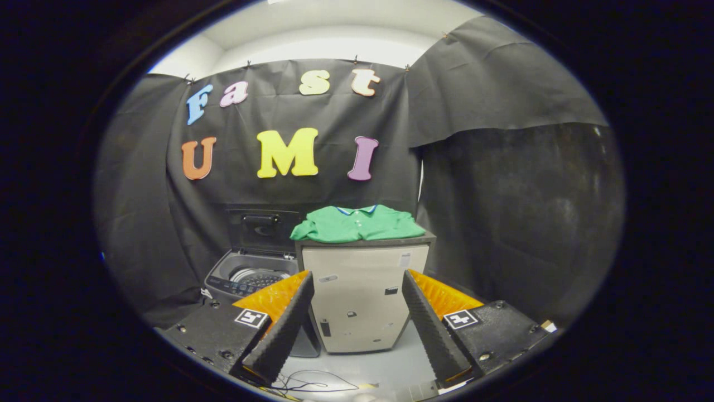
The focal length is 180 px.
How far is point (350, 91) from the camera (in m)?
0.908
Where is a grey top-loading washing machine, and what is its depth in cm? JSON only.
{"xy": [245, 278], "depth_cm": 67.3}
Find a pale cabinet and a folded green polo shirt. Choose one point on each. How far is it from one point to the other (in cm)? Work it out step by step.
Pale cabinet: at (362, 296), depth ≈ 49.6 cm
Folded green polo shirt: at (357, 225), depth ≈ 53.2 cm
Offset across the image ≈ 24.9 cm
Depth offset = 53.2 − 49.6 = 3.6 cm
Total distance = √(offset across the image² + depth offset²) = √(24.9² + 3.6²) = 25.2 cm
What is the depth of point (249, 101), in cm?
78.0
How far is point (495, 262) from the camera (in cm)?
54.8
